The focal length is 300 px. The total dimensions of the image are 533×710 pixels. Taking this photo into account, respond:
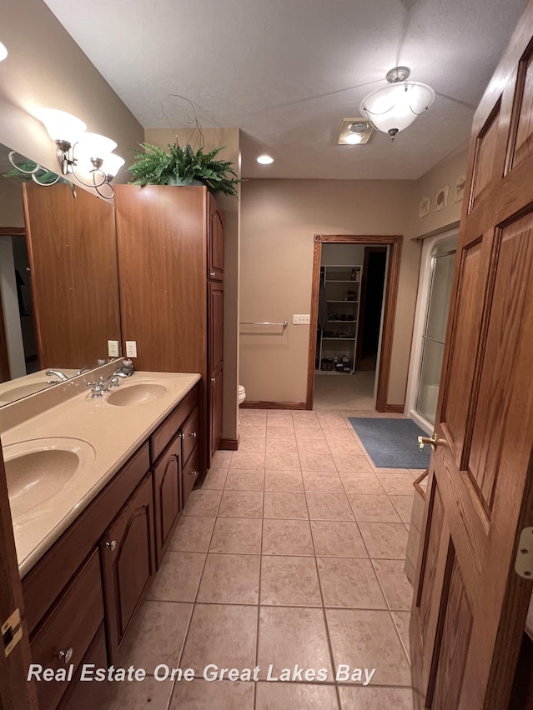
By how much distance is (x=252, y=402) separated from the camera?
380cm

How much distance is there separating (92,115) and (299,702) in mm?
2904

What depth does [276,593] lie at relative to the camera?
4.79 ft

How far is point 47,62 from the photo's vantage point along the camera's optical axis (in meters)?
1.39

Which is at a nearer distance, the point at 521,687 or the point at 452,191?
the point at 521,687

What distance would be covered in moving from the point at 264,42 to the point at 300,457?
2.79 m

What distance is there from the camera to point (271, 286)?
3.52m

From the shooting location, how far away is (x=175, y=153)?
6.07 ft

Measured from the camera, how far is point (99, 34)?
4.92 ft

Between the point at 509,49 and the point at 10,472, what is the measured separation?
1770mm

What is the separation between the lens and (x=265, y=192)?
334 cm

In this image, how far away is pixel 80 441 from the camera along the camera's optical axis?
112 centimetres

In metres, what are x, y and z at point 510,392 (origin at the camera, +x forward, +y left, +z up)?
(0.57, -0.46, -0.07)

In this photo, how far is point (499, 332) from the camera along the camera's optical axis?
2.19 ft

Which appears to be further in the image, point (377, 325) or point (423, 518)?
point (377, 325)

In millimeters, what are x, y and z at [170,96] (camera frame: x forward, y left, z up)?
(1928, 614, 1657)

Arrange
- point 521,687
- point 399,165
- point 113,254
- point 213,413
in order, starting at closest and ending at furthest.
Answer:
point 521,687, point 113,254, point 213,413, point 399,165

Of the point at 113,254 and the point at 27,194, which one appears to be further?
the point at 113,254

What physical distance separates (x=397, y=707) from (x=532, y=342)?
55.7 inches

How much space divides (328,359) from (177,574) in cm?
477

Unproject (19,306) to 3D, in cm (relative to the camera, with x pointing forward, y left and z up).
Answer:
(127, 104, 21)

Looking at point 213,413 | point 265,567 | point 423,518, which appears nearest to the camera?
point 423,518

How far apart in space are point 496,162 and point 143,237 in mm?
1831
